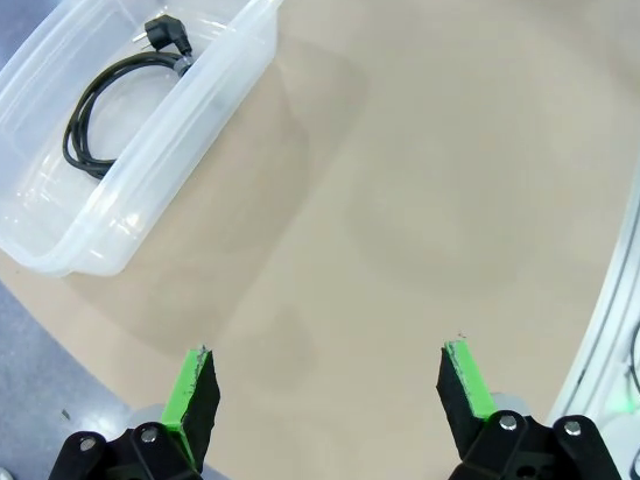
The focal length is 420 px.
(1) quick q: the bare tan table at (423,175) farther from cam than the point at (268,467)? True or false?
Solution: true
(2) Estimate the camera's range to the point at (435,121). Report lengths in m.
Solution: 0.393 meters
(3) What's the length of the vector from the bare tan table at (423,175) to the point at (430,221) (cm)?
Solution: 4.5 centimeters
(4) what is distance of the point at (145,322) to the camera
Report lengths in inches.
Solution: 13.7 inches
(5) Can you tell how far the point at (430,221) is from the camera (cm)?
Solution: 36.4 centimeters
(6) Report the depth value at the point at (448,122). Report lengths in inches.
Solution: 15.4 inches
